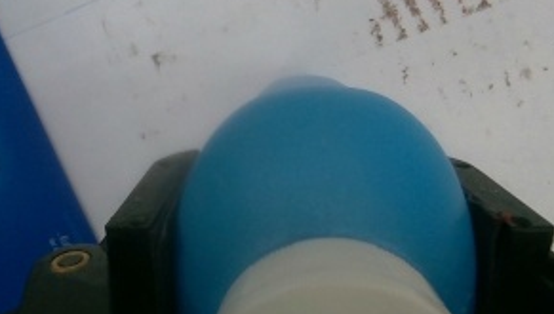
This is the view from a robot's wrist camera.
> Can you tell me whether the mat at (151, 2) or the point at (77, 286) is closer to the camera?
the point at (77, 286)
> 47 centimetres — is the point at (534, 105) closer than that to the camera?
yes
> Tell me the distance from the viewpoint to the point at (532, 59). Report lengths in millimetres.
196 millimetres
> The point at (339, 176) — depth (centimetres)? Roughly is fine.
7 centimetres
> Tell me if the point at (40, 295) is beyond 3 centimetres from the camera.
yes
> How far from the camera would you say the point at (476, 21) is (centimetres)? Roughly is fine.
19 centimetres
